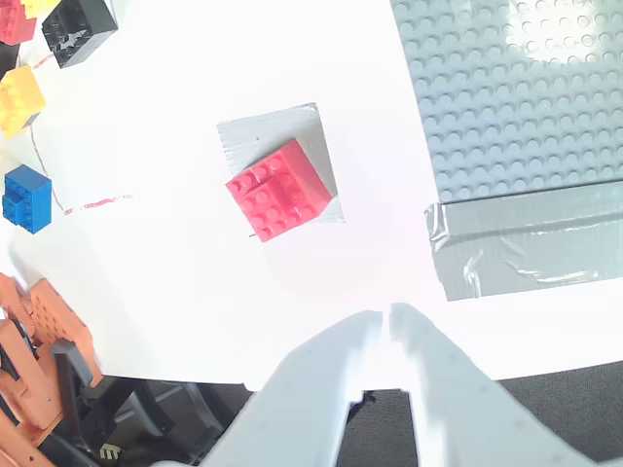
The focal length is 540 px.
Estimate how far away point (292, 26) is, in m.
0.21
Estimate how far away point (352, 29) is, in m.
0.21
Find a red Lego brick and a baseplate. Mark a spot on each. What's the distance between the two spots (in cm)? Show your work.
Red Lego brick: at (279, 194), depth ~ 22.1 cm
Baseplate: at (518, 83), depth ~ 19.6 cm
Offset across the image ~ 10.5 cm
Depth offset = 22.1 - 19.6 = 2.5 cm
Total distance = sqrt(offset across the image**2 + depth offset**2) = sqrt(10.5**2 + 2.5**2) = 10.8 cm
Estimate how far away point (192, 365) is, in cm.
31.5
